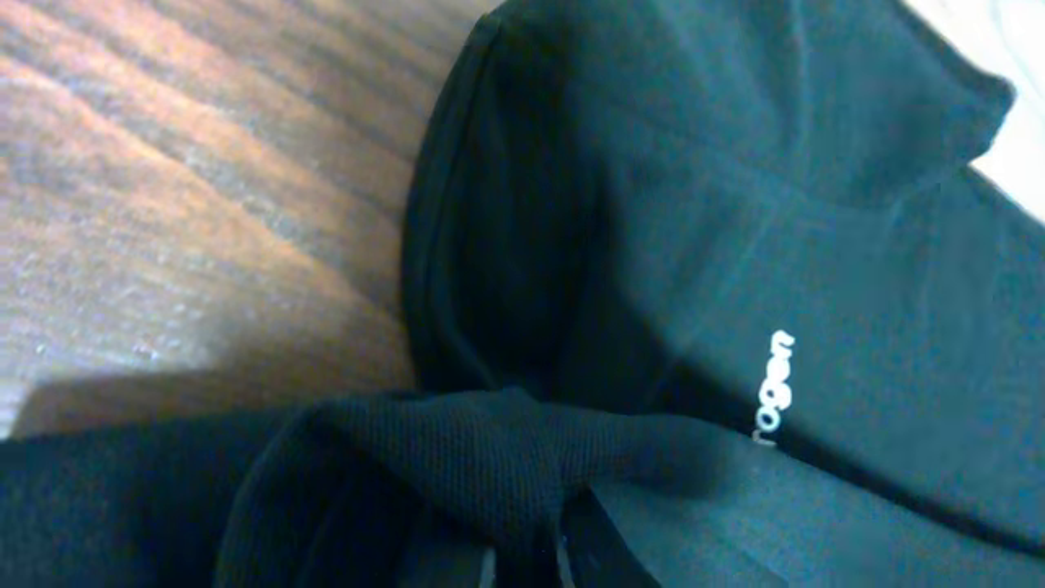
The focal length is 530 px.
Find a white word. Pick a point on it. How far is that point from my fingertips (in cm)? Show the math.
Where the fingertips would meet: at (521, 482), depth ≈ 9.5 cm
White word: at (773, 392), depth ≈ 17.3 cm
Forward = object depth - fingertip depth = 17.3 - 9.5 = 7.8 cm
Right of the fingertips ≈ 8.2 cm
Down from the fingertips ≈ -0.2 cm
Straight-line distance = sqrt(forward^2 + right^2 + down^2) = sqrt(7.8^2 + 8.2^2 + (-0.2)^2) = 11.3 cm
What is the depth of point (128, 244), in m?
0.107
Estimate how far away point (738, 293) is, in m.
0.169
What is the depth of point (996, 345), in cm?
22.6
